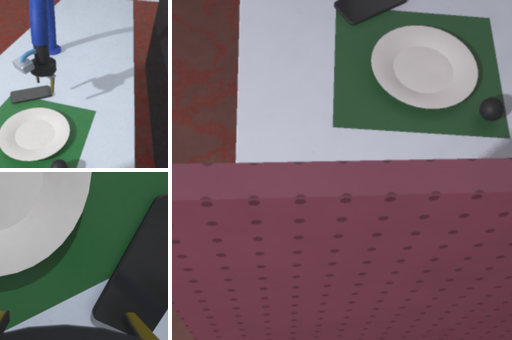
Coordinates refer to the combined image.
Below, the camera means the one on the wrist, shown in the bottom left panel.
The forward offset of the plate from the gripper's fingertips along the approach axis is 7.4cm.
Measured along the approach axis, the fingertips are short of the phone by 6.8cm.
The side-to-side move that centers the gripper on the phone is 8.0cm to the right.
In the left-right direction, the plate is displaced from the claw by 5.4cm to the left.
In the camera picture, the jaws need to travel toward the plate by going up.
Viewed through the wrist-mounted camera, the phone is displaced vertically from the gripper's boresight by 0.9cm up.
